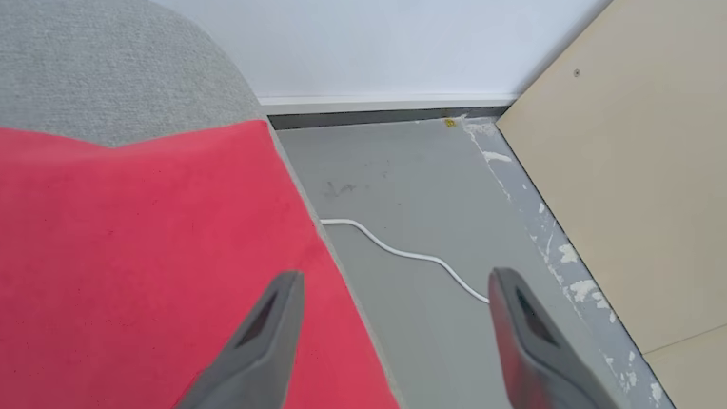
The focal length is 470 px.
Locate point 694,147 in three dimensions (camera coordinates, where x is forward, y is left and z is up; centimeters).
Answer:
(69.2, -51.2, 9.1)

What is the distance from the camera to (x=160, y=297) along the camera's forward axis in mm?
162

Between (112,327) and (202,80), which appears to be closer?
(112,327)

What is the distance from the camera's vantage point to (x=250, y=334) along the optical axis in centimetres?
9.3

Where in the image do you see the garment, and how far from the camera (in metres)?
(39, 320), 0.141 metres

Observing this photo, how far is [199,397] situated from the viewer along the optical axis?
76 millimetres

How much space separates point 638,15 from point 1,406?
0.907 meters

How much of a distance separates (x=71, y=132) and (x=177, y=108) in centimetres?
6.3

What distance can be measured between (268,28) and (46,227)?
49.6 centimetres

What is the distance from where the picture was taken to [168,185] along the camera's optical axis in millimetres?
182

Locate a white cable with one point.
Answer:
(410, 254)

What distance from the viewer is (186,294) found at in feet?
0.551

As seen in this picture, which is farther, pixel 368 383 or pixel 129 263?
pixel 368 383

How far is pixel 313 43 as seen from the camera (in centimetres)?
64.7

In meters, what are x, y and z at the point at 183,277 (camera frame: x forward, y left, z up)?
(0.170, 0.063, -0.026)

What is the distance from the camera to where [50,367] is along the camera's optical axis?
0.137m

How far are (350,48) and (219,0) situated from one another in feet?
0.629

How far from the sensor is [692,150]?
2.277 ft

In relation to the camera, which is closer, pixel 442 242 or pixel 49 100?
pixel 49 100

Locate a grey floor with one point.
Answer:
(428, 205)
